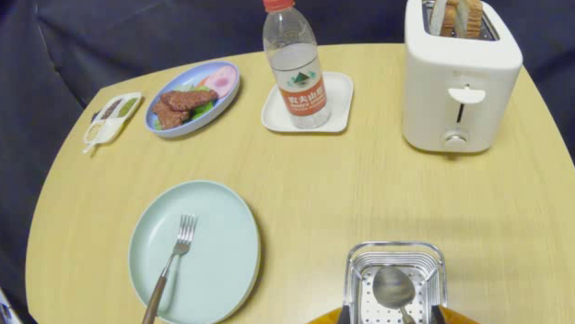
The 3D distance between point x=557, y=47 and point x=277, y=12 comes to 68.4 cm.
The depth of point x=277, y=12 is 28.5 cm.
In the comparison between point x=557, y=47 and point x=507, y=78, the closer to the camera is point x=507, y=78.
Comparing how far point x=256, y=198 and point x=164, y=273 are from the camera, the nearer is point x=164, y=273.
